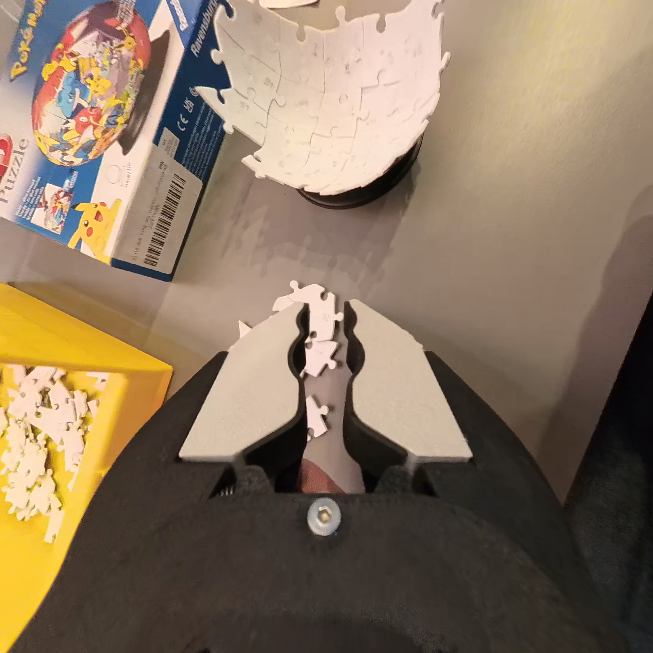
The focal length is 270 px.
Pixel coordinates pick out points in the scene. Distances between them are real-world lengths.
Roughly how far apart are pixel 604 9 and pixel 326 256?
18.8 cm

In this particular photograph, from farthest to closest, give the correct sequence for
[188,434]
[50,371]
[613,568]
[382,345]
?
[50,371] → [613,568] → [382,345] → [188,434]

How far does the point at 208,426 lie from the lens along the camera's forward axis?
2.72 inches

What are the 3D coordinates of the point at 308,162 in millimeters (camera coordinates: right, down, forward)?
(-11, -105, 174)

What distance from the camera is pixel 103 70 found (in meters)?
0.191

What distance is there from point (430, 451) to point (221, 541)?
4.6 centimetres

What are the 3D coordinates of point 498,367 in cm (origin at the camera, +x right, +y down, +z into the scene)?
(8.9, 2.1, 14.3)

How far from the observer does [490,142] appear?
15.3cm

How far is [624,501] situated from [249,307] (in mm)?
222

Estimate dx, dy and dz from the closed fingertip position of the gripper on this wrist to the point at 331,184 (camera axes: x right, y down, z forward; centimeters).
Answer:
(0.3, -7.1, 1.5)

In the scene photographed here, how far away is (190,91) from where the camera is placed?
181 millimetres

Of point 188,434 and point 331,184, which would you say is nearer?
point 188,434

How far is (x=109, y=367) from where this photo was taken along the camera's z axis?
151 mm

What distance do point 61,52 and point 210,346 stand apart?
248 millimetres

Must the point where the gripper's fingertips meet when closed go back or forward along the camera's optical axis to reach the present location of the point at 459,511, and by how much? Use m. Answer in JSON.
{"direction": "back", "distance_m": 0.093}

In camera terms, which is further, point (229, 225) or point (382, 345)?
point (229, 225)

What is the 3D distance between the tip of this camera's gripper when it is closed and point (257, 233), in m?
0.095

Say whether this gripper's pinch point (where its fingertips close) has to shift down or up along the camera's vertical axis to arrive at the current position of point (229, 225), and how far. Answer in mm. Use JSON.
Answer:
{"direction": "up", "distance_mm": 66}

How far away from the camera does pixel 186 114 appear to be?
7.25 inches

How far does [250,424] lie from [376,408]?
3.3 cm

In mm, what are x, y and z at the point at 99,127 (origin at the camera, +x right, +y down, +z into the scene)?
(-155, -137, 188)

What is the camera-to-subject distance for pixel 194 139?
0.195 m

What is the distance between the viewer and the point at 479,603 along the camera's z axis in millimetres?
40

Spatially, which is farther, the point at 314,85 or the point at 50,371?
the point at 50,371

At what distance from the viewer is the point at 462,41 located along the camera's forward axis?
162 mm

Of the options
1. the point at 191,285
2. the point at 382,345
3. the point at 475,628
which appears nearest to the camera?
the point at 475,628

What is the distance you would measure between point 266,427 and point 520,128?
0.644ft
